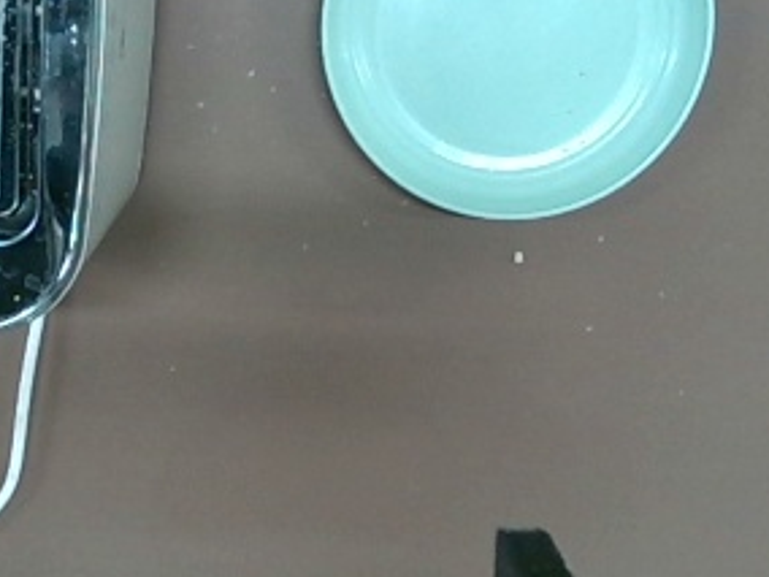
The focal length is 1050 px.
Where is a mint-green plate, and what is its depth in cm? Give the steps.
Position in the image: (521, 1)
Edge pixels: (323, 24), (713, 24)
Apparent size = 713 − 323 = 390 px
Real size ≈ 19.8 cm
Depth = focal length × real size ÷ apparent size = 1050 × 19.8 ÷ 390 = 53.3 cm
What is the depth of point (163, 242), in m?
0.580
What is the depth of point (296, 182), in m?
0.572
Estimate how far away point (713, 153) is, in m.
0.563
